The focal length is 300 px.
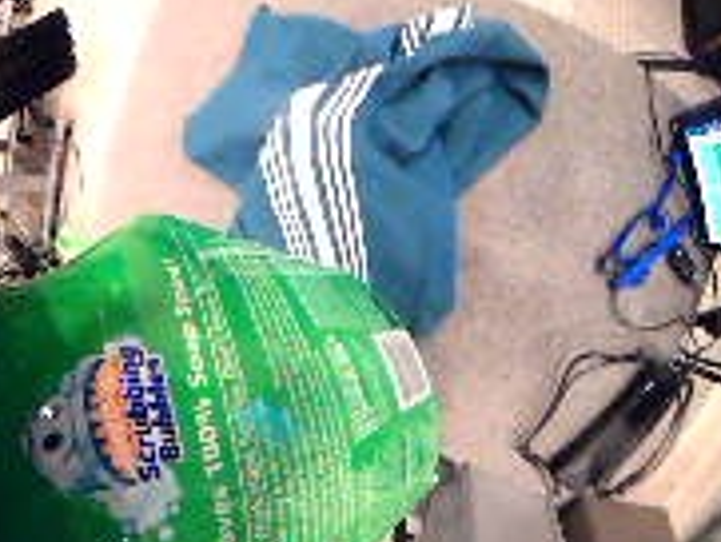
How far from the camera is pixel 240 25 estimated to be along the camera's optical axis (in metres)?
0.245

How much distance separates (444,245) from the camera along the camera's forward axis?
0.183m

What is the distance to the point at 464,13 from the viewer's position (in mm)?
169

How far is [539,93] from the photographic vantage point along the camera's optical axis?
0.672 feet

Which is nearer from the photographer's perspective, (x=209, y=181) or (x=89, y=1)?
(x=209, y=181)

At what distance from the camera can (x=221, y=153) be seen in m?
0.244

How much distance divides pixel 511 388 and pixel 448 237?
195mm

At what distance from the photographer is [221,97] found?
25.0 centimetres

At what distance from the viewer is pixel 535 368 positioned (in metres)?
0.274

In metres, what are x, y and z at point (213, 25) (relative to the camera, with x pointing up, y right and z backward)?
(0.287, -0.161, -0.250)

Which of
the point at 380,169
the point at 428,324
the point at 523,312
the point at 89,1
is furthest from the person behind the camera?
the point at 89,1

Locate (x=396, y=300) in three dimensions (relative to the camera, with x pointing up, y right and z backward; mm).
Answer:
(-20, 25, -208)

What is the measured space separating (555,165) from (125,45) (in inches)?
69.44

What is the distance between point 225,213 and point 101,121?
4.861 feet

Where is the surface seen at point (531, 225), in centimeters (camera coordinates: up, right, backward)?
(3.6, 15.2, -25.0)

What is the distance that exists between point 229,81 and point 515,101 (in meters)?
0.277

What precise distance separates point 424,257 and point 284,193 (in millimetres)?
102

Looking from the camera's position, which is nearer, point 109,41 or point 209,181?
point 209,181

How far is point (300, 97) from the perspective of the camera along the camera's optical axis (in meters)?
0.159

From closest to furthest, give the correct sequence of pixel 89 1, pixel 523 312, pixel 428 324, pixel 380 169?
pixel 380 169, pixel 428 324, pixel 523 312, pixel 89 1

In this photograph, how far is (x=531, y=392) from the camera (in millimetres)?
279

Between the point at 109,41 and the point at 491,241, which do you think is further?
the point at 109,41

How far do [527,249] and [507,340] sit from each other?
0.279ft
